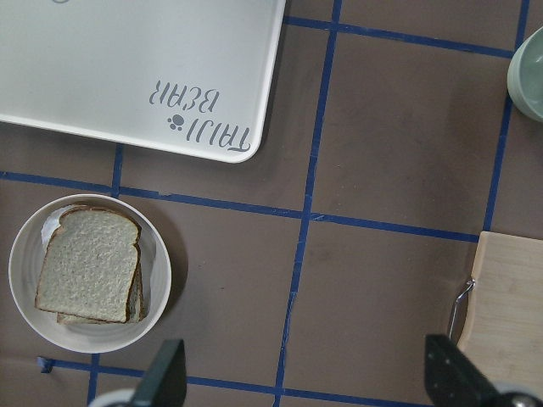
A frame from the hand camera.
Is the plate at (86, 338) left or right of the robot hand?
The plate at (86, 338)? left.
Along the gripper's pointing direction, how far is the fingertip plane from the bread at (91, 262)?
The bread at (91, 262): 30.5 cm.
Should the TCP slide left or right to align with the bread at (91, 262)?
left
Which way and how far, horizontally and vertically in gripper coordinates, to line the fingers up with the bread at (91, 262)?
Move 23.0 cm left and 4.7 cm down.
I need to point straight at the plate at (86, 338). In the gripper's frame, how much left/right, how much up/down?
You'd move 25.1 cm left and 15.1 cm down.
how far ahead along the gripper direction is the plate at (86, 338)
32.5 cm forward.
